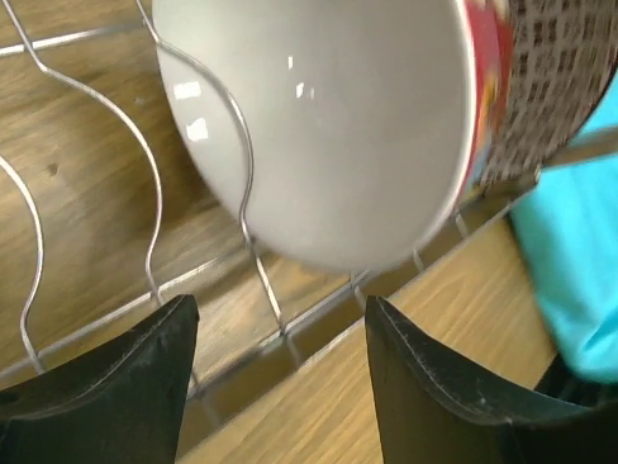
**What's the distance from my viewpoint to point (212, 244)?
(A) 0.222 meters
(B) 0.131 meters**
(A) 0.222 meters

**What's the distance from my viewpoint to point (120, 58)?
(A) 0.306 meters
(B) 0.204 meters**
(B) 0.204 meters

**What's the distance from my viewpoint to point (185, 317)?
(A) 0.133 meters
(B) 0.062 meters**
(A) 0.133 meters

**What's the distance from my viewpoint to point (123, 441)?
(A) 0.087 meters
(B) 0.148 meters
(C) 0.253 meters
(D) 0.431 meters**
(A) 0.087 meters

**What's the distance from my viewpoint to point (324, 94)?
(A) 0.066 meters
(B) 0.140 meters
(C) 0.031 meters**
(B) 0.140 meters

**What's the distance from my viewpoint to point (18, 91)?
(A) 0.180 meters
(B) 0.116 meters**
(A) 0.180 meters

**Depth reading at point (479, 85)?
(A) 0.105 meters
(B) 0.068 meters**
(A) 0.105 meters

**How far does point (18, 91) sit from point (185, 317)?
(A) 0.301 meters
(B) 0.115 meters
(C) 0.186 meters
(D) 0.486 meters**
(B) 0.115 meters

